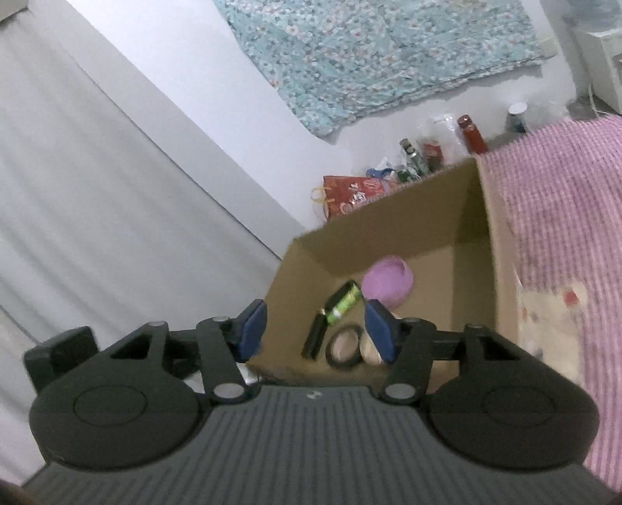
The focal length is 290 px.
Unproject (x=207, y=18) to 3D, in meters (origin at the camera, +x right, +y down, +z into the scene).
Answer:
(-0.568, -1.162, 1.122)

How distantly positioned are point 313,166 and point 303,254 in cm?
97.8

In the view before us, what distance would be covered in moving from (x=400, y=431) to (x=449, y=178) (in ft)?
1.052

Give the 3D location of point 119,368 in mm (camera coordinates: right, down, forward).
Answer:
(-50, 33, 56)

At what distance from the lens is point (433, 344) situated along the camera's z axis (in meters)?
0.081

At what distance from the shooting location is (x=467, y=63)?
0.982 metres

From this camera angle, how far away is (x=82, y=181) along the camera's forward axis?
3.000 ft

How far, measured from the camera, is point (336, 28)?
1.080m

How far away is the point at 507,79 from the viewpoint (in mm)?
951

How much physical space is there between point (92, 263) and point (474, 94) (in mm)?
1804

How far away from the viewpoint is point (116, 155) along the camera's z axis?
1028 mm

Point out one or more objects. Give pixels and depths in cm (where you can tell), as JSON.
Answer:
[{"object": "jar", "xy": [368, 349]}, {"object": "grey curtain", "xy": [97, 232], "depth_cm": 93.9}, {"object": "box", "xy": [388, 218], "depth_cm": 38.5}]

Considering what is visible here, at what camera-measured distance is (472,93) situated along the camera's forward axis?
1.084 metres

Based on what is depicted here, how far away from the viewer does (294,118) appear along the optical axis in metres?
1.413

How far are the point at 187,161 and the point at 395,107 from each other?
1.013m

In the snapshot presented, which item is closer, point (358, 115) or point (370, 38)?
point (370, 38)

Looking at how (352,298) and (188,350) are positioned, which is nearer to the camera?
(188,350)

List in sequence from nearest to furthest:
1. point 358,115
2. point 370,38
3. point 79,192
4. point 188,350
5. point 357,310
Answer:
1. point 188,350
2. point 357,310
3. point 79,192
4. point 370,38
5. point 358,115
